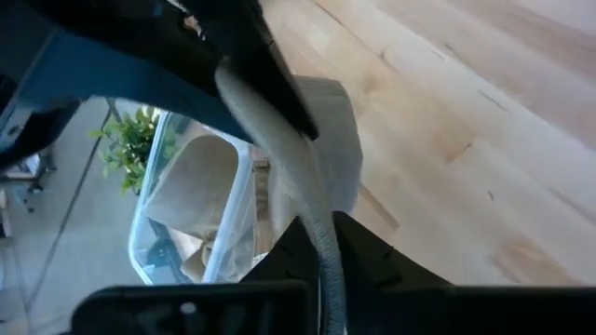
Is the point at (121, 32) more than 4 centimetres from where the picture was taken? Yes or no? Yes.
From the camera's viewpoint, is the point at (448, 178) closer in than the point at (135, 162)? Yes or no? Yes.
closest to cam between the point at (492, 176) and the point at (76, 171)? The point at (492, 176).
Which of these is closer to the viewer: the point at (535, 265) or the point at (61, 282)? The point at (535, 265).
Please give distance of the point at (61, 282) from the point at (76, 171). 121.5 centimetres.
